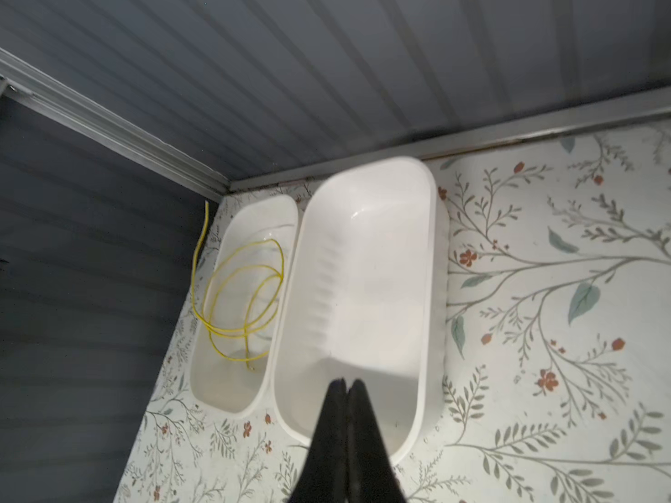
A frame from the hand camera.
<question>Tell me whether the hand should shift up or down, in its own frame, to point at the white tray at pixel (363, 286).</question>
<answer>Go down.</answer>
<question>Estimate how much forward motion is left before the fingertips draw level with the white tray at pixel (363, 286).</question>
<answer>22.1 centimetres.</answer>
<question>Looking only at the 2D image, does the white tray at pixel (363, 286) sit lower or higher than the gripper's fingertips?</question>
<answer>In the 2D image, the white tray at pixel (363, 286) appears higher than the gripper's fingertips.</answer>
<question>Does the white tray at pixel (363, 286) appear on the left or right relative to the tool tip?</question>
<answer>Should be right.</answer>
